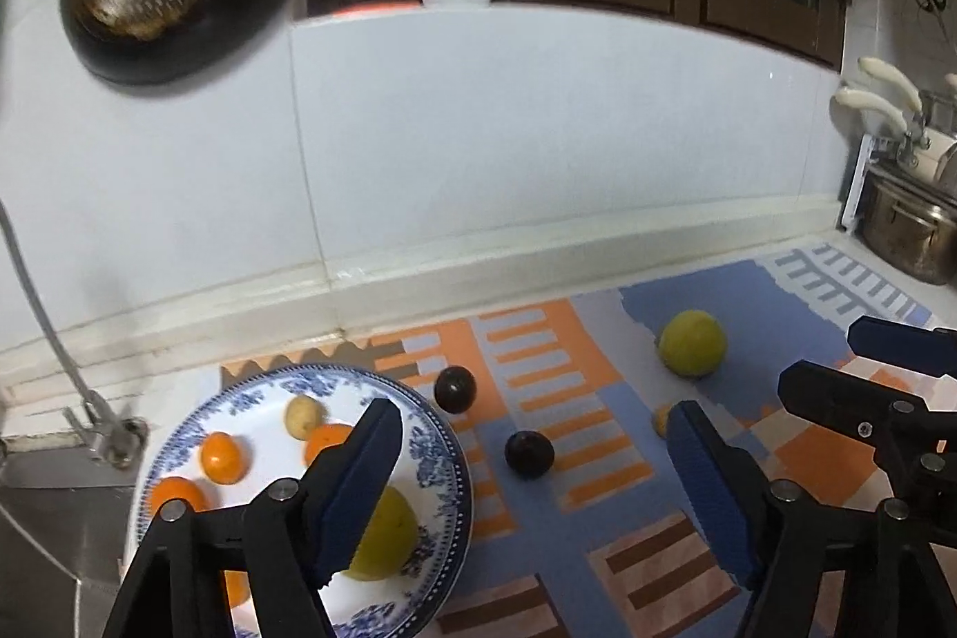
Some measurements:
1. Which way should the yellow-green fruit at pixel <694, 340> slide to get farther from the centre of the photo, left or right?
right
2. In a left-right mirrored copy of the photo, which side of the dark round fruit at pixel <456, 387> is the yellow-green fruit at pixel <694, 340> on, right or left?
left
